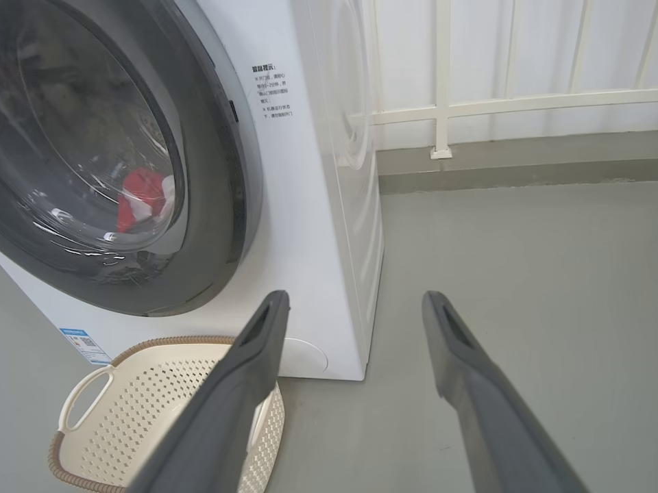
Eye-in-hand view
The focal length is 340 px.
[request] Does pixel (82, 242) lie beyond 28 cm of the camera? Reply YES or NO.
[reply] YES
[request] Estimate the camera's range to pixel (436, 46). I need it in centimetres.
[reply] 110.4 cm
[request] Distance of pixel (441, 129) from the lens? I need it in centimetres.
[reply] 122.3 cm
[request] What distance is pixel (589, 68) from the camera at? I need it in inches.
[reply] 41.4 in
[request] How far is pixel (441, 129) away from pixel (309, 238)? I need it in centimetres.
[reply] 100.1 cm
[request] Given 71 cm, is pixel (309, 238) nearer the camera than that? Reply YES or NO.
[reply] YES
